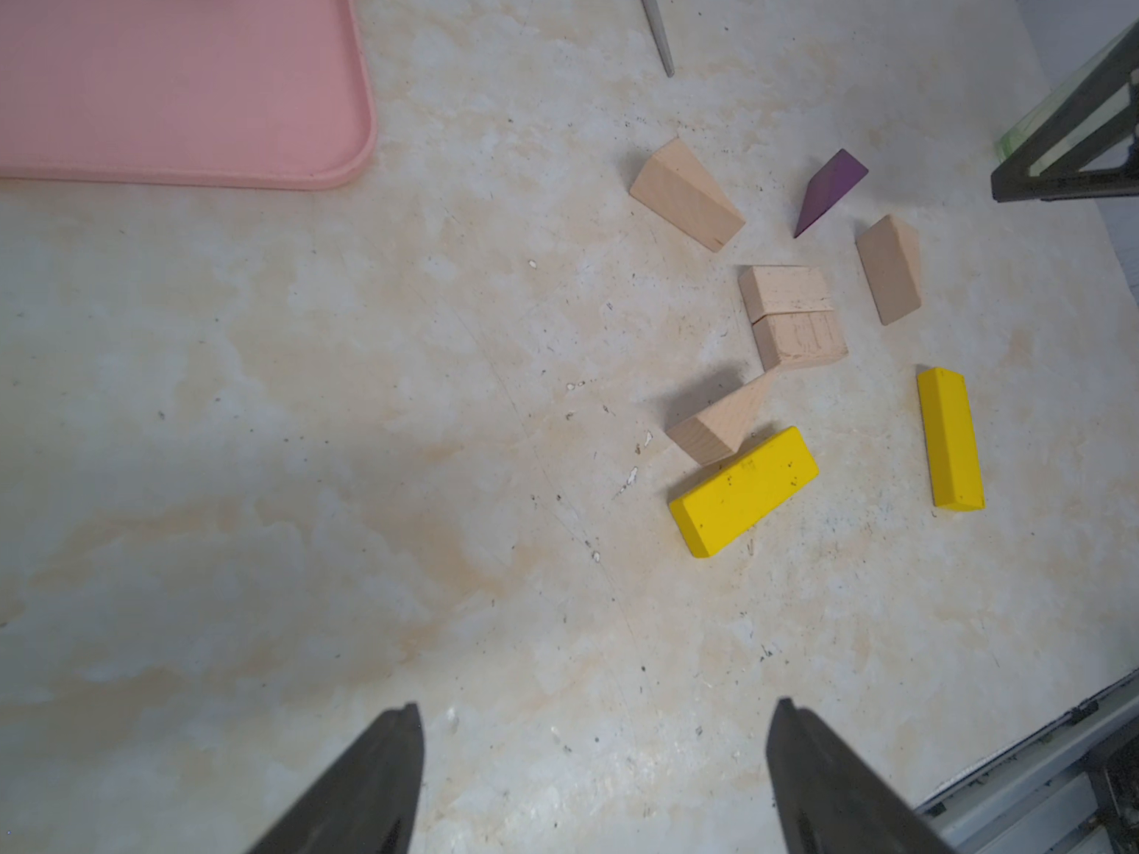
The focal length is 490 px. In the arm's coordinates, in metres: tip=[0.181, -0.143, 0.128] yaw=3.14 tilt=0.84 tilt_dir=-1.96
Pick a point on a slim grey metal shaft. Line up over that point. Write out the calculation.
Slim grey metal shaft: at (661, 42)
Going straight down, the gripper lands at: (459, 649)
Offset right in the picture ≈ 0.107 m
Offset up in the picture ≈ 0.344 m
Picture right, in the arm's axes = (cos(yaw), sin(yaw)) = (cos(3.14), sin(3.14)) = (-1.000, 0.002)
Picture up, in the arm's axes = (-sin(yaw), cos(yaw)) = (-0.002, -1.000)
Move = offset right × picture right + offset up × picture up = 0.107 × (-1.000, 0.002) + 0.344 × (-0.002, -1.000) = (-0.108, -0.344) m
Target = tip + move = (0.181, -0.143) + (-0.108, -0.344) = (0.073, -0.487) m
Length of the move = √((-0.108)² + (-0.344)²) = 0.361 m
Lined up to begin with (within 0.02 m)? 0.361 ≥ 0.02, so no
